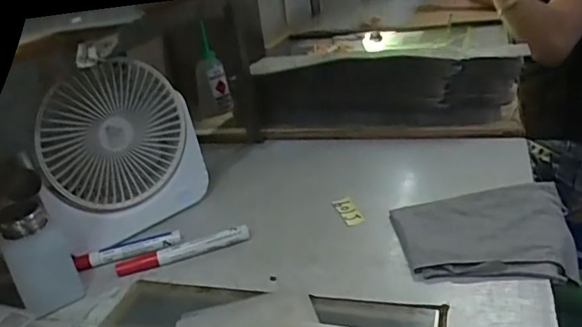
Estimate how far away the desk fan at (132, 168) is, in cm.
57.1
